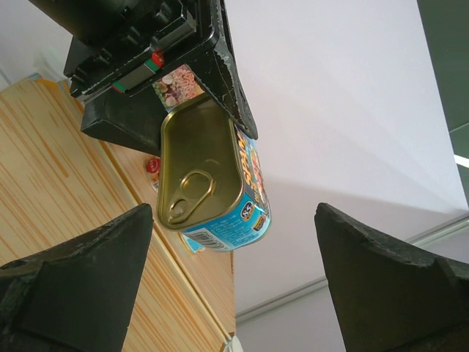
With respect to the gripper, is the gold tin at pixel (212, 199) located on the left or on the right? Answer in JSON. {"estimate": "left"}
